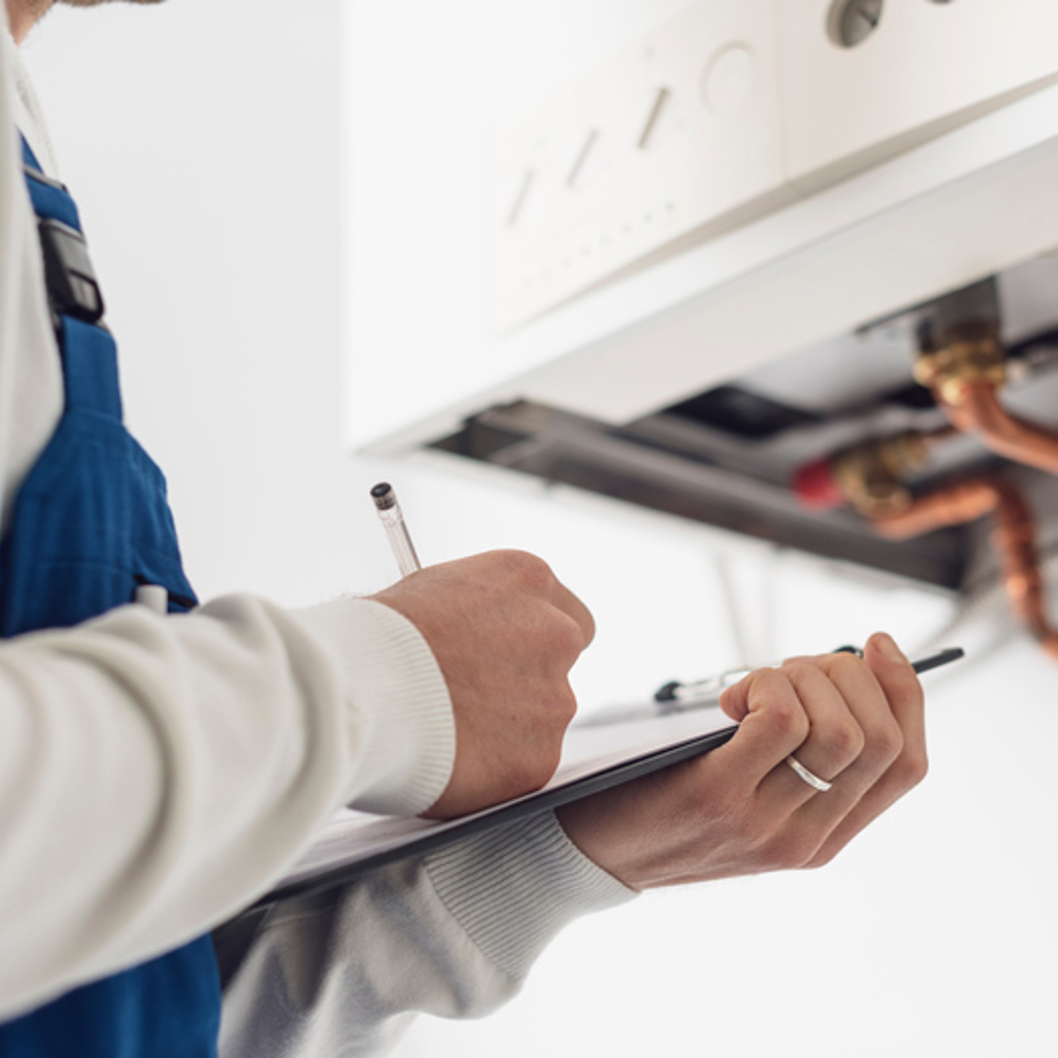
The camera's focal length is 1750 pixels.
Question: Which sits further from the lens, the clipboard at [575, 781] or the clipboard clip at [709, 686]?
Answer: clipboard clip

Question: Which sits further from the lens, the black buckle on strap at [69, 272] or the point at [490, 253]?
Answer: point at [490, 253]

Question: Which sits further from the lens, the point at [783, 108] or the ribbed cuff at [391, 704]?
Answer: point at [783, 108]

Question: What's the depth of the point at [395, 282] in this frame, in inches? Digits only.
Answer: 48.7

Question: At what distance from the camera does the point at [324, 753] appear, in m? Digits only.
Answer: 0.570

